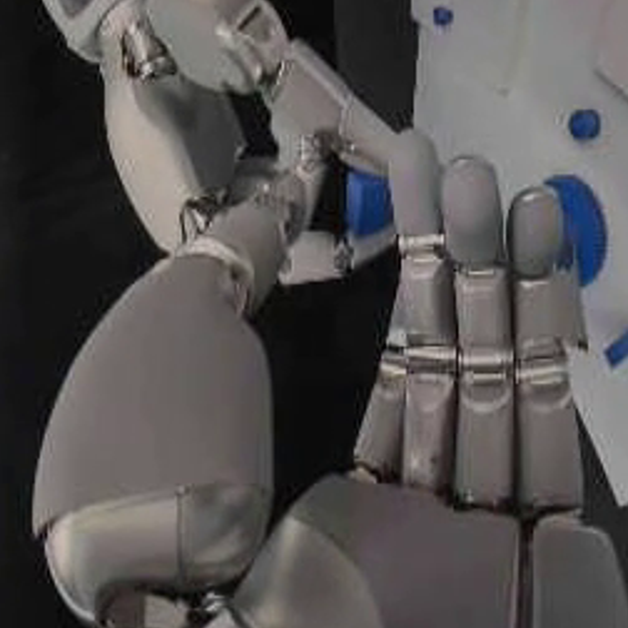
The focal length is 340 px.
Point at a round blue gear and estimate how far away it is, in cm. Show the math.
Location: (581, 208)
Edge pixels: (567, 175), (600, 269)
Size in the image = sqrt((600 - 567)^2 + (269 - 175)^2) = 100 px
True size: about 5.0 cm
Depth = focal length * true size / size in the image = 340 * 5.0 / 100 = 17.0 cm
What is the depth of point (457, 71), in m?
0.272
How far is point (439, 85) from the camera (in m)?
0.312
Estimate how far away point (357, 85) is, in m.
0.581
